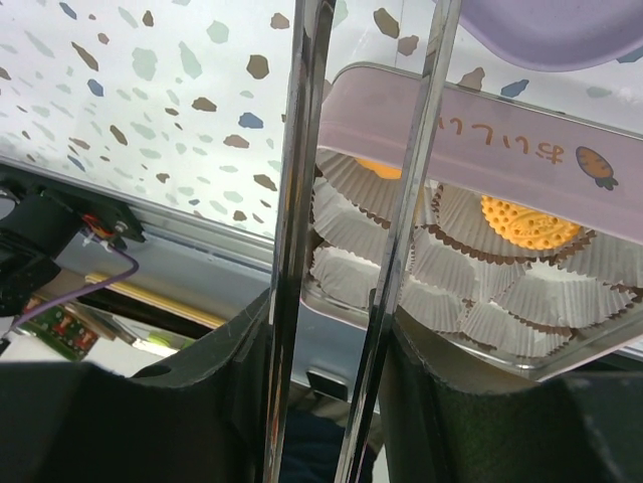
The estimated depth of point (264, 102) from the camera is 22.7 centimeters.
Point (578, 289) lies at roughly 24.5 centimeters from the camera.
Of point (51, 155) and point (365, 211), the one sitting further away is point (51, 155).
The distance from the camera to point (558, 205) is 14.4 centimeters.
